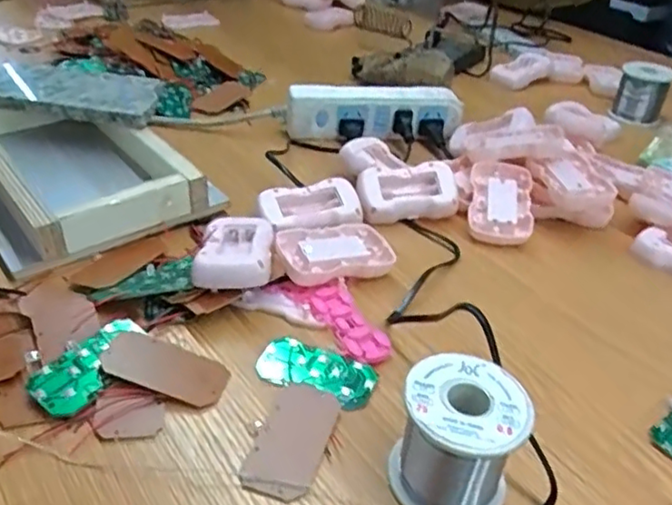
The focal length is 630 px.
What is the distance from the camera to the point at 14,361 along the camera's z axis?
375mm

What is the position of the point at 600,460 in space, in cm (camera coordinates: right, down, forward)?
(15.0, 11.8, 35.5)

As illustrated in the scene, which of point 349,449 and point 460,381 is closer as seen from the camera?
point 460,381

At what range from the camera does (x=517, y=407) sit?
12.04 inches

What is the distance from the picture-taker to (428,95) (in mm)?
682

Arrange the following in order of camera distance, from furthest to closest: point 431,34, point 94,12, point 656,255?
point 94,12 → point 431,34 → point 656,255

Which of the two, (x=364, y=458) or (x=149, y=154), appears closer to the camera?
(x=364, y=458)

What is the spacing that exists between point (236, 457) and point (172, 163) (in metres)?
0.312

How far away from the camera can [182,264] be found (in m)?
0.459

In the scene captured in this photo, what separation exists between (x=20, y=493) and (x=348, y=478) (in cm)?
16.7

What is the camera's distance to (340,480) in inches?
13.20

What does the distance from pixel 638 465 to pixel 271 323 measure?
0.242 meters

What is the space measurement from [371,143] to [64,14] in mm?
641

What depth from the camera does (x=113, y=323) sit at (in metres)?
0.400

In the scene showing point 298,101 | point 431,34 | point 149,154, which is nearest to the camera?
point 149,154

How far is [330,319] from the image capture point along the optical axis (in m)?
0.434

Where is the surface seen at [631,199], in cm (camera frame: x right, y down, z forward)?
(26.5, -4.8, 56.1)

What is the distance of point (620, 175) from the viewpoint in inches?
24.82

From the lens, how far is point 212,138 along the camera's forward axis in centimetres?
70.6

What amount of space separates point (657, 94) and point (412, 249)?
478 millimetres

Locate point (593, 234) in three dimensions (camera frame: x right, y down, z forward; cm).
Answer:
(22.9, -1.6, 55.8)

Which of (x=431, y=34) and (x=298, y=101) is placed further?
(x=431, y=34)

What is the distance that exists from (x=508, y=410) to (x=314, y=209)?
0.271 meters
